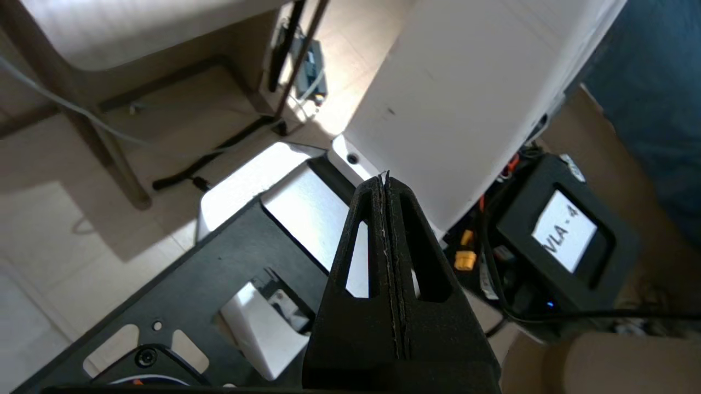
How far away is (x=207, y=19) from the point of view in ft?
1.181

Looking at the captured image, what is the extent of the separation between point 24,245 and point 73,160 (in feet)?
0.718

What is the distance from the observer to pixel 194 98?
3.242ft

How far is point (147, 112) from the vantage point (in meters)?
0.938

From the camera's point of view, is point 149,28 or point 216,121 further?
point 216,121

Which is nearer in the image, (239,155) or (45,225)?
(45,225)

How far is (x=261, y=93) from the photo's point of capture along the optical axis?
107.0 cm

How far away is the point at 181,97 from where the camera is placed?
3.204 ft

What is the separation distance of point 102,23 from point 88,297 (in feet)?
2.352

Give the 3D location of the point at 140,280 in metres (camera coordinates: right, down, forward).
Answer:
(-0.498, 0.182, 0.832)

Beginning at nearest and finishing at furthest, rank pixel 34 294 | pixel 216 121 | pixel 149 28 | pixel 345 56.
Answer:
pixel 149 28 < pixel 34 294 < pixel 216 121 < pixel 345 56

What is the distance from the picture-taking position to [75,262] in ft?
2.614

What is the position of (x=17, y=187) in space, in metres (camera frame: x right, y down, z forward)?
(-0.755, -0.039, 0.792)

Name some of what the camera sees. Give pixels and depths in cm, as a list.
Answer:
- tiled floor [49,257]: 78.2 cm

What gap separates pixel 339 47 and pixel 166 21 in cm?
98.9

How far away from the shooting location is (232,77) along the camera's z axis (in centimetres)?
104.1

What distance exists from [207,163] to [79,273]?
38.9 centimetres

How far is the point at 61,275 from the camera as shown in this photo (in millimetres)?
782
